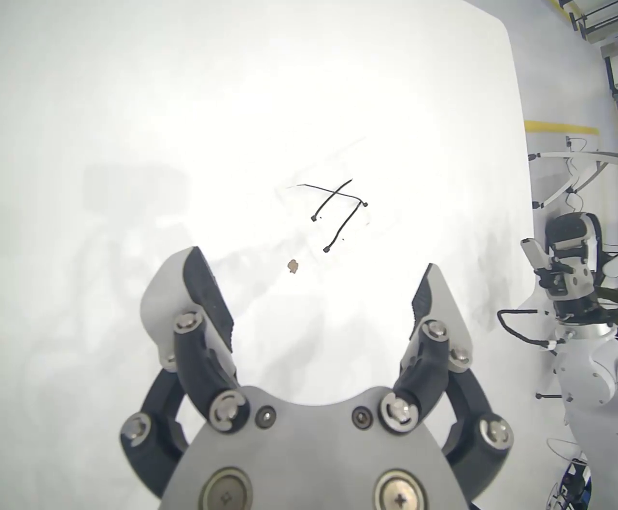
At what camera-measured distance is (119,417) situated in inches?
7.06

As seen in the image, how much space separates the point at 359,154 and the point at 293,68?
11.3 cm

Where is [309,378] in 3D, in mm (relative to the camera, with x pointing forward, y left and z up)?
(256, 6, -139)

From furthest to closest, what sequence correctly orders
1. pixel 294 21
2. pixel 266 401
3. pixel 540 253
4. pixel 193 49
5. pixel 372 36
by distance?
1. pixel 540 253
2. pixel 372 36
3. pixel 294 21
4. pixel 193 49
5. pixel 266 401

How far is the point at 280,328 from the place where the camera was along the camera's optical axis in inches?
9.36

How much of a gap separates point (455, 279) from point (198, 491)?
1.342 feet

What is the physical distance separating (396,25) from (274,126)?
0.238 meters

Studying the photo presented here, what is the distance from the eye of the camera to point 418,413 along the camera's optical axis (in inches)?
2.43

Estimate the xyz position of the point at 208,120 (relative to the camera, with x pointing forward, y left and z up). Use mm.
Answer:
(199, 94, 119)

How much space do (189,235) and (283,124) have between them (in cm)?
14.0

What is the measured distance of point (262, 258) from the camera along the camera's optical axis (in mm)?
226

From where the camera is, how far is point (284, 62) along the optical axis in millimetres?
225

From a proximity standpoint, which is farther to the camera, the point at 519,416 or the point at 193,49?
the point at 519,416

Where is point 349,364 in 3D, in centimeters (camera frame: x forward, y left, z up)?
(28.0, -4.2, -13.5)

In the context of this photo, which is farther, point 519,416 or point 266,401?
point 519,416

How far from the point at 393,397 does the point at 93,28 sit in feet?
1.013

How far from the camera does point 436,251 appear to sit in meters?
0.342

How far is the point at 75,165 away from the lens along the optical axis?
16.1 cm

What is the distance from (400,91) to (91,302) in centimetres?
39.8

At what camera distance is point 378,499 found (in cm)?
4.4

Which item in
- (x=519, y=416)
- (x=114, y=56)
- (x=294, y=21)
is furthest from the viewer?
(x=519, y=416)

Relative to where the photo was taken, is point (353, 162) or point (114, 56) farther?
point (353, 162)

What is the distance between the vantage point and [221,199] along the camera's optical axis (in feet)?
0.679
